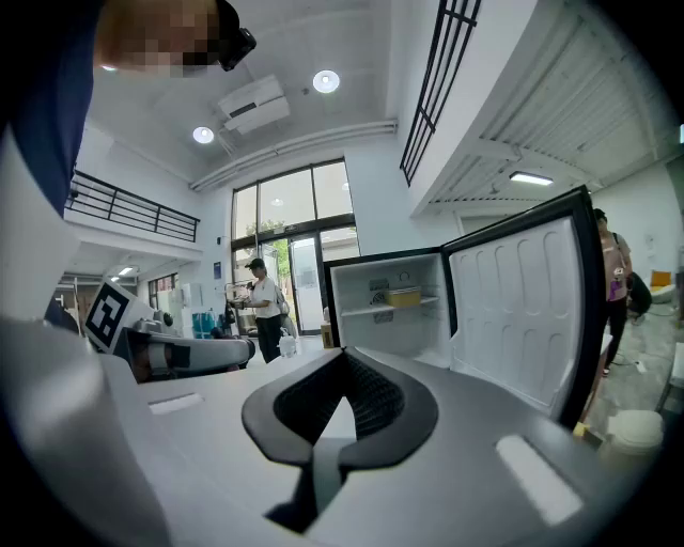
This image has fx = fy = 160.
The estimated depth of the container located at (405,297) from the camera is 0.51 m.
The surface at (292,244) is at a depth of 3.61 m.
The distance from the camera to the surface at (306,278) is 3.54 m.
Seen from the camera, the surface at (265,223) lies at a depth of 3.66 m.
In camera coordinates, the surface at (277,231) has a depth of 3.58 m.
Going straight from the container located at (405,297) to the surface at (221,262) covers 4.34 m.
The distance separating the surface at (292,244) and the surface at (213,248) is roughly 2.17 m.
